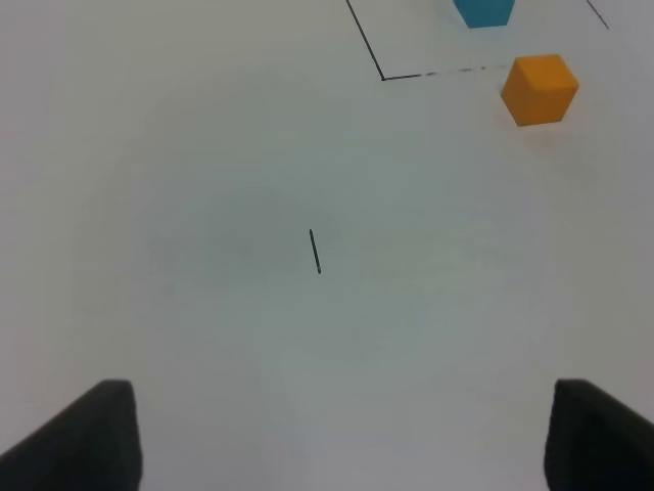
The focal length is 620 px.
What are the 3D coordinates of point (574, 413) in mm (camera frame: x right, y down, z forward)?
(45, 31, 112)

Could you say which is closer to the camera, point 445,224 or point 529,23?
point 445,224

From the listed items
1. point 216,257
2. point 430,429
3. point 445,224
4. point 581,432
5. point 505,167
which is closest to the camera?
point 581,432

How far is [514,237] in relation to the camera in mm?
453

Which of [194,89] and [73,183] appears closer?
[73,183]

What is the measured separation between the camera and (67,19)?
22.15 inches

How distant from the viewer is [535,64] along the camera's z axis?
0.513 m

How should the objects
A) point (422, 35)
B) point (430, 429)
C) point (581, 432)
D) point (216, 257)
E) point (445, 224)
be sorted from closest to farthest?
1. point (581, 432)
2. point (430, 429)
3. point (216, 257)
4. point (445, 224)
5. point (422, 35)

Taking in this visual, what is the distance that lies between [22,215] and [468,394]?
0.323m

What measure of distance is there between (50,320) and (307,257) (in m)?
0.168

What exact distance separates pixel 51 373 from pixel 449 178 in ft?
1.010

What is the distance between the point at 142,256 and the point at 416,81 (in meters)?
0.280

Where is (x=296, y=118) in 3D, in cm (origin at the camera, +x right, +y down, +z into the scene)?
(-2.4, -10.2, 50.9)

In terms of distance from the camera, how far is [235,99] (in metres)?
0.518

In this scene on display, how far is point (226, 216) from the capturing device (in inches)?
17.63

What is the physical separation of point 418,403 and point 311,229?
14.3cm

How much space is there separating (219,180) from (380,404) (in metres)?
0.205

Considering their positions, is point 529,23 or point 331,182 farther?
point 529,23

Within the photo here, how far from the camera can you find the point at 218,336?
393mm

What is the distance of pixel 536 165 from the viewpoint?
0.495 m

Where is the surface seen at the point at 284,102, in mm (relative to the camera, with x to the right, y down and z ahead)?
(-34, -116, 520)

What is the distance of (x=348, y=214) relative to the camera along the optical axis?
0.456m

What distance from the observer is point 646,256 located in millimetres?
450
